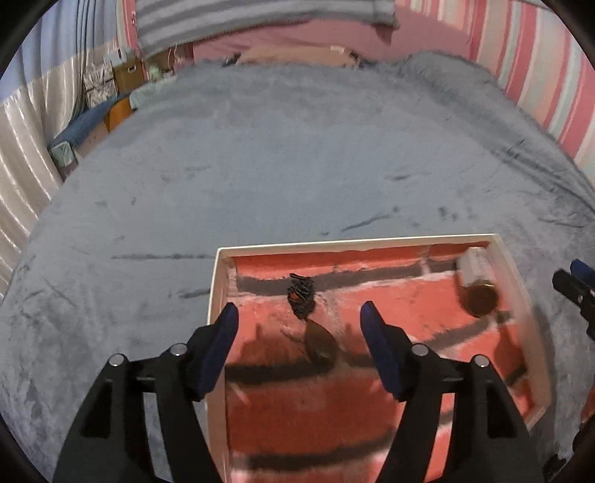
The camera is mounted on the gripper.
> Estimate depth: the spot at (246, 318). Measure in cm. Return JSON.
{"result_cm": 18.5}
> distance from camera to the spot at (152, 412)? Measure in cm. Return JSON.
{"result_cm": 12.3}
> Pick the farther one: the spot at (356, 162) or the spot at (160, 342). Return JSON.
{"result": "spot at (356, 162)"}
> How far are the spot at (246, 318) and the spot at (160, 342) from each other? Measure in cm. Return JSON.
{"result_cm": 8.5}
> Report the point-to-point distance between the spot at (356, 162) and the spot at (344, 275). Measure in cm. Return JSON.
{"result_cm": 20.2}
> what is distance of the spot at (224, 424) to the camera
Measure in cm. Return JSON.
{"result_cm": 12.6}
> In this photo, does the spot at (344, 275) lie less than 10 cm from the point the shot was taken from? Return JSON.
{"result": false}
